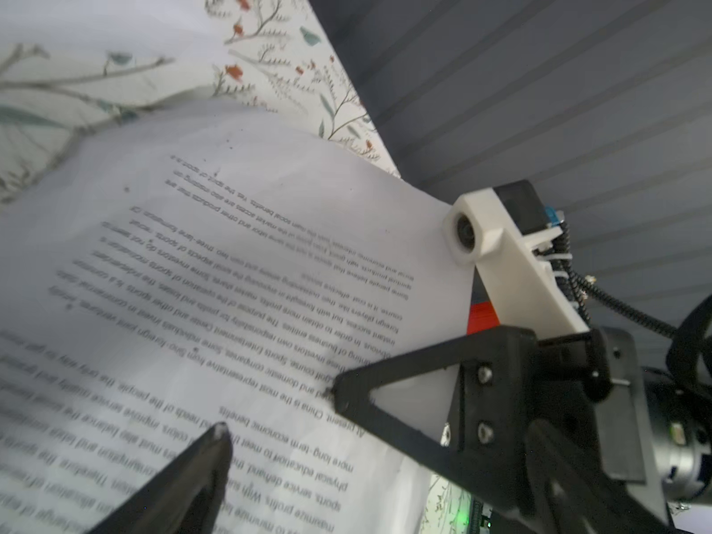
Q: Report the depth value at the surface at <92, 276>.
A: 0.149 m, roughly.
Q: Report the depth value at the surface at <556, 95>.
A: 0.336 m, roughly.
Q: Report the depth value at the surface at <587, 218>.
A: 0.396 m, roughly.
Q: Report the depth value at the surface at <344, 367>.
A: 0.146 m, roughly.
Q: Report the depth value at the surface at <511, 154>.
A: 0.392 m, roughly.
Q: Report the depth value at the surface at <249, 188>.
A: 0.194 m, roughly.
